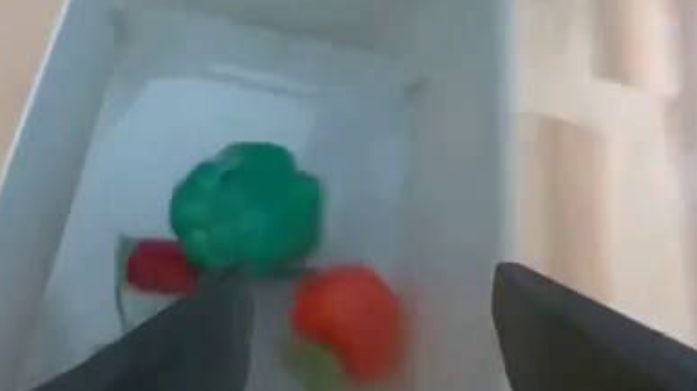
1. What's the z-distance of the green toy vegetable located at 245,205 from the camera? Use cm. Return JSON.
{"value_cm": 17.7}
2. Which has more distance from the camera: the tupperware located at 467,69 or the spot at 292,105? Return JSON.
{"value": "spot at 292,105"}
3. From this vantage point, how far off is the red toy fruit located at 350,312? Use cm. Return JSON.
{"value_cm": 18.1}
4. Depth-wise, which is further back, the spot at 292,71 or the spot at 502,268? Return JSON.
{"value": "spot at 292,71"}
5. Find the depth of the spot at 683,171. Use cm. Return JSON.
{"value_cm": 28.8}
